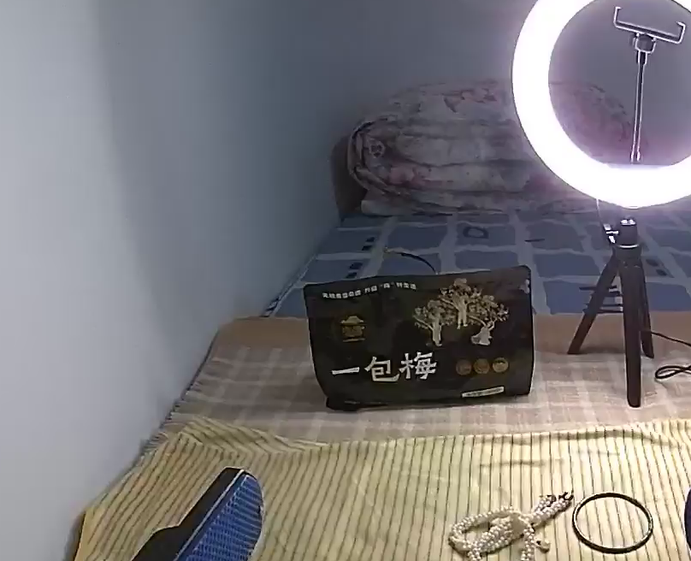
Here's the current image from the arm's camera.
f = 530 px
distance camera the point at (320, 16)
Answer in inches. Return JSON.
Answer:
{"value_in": 46.7}
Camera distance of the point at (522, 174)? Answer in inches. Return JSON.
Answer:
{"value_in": 48.7}
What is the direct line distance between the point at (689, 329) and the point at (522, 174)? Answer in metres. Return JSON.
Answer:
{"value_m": 0.700}
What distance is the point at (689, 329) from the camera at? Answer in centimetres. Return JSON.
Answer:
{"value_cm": 62.4}
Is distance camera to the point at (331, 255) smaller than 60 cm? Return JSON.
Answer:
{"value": false}
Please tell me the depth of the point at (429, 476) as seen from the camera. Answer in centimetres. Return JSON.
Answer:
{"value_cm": 45.7}
